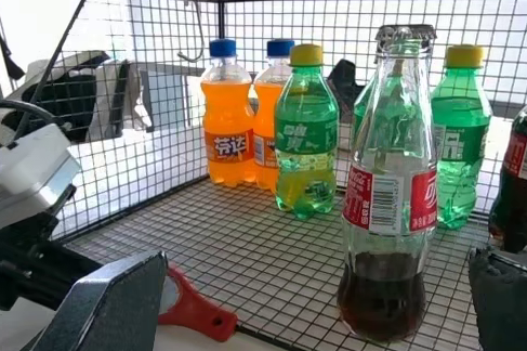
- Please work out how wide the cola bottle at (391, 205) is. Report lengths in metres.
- Approximately 0.05 metres
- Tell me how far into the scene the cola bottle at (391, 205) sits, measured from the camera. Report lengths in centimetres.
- Approximately 24 centimetres
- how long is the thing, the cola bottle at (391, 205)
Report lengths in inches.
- Approximately 7 inches
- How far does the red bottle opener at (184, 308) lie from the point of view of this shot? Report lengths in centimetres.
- Approximately 27 centimetres
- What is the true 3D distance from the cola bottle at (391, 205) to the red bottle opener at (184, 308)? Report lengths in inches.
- Approximately 6 inches
